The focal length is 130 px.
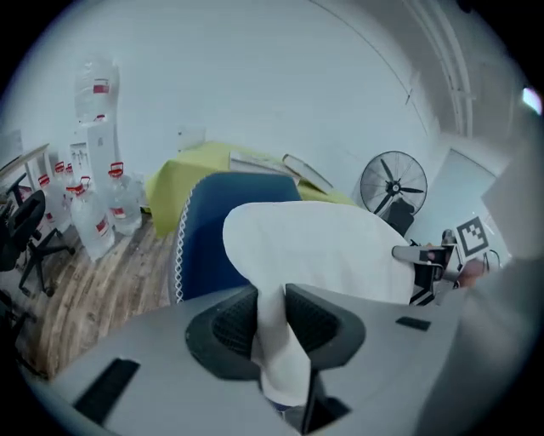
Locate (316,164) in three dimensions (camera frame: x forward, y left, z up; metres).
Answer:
(1.111, -0.420, 0.512)

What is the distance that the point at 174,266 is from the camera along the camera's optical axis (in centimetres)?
15.0

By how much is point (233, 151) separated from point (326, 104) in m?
0.929

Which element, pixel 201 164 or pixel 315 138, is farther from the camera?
pixel 315 138

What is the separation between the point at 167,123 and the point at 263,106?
0.718 meters

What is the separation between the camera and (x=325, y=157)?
107.6cm

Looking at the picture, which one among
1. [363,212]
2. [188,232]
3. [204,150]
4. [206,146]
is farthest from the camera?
[206,146]

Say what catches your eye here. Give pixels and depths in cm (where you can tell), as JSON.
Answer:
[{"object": "cushion", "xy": [315, 247]}, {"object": "blue chair", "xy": [212, 230], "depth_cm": 19.0}]

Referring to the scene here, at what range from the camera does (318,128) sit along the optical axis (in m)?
0.901

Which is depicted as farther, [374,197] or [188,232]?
[374,197]

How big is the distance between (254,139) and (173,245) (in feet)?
3.199

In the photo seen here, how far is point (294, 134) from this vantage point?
911 millimetres

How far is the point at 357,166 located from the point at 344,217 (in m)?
1.392

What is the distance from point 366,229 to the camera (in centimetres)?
21.6

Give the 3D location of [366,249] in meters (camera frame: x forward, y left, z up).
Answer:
(0.196, -0.170, -0.053)

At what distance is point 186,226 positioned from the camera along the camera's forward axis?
0.165 m

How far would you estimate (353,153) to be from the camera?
109.3 centimetres

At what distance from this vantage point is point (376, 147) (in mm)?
1078
